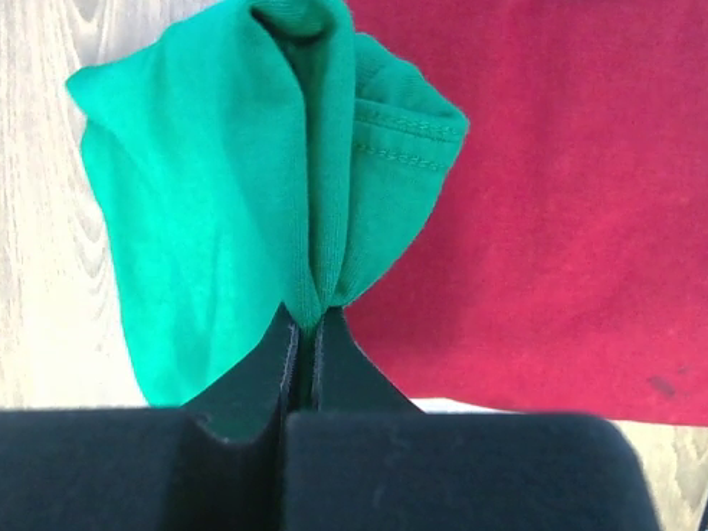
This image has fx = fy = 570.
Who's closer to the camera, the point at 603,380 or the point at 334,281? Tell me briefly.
The point at 334,281, it seems.
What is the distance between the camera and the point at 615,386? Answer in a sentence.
The depth is 292mm.
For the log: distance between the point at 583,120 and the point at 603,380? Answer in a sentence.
That's roughly 130mm.
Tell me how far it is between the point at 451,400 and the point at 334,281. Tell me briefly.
Roughly 195mm in a straight line.
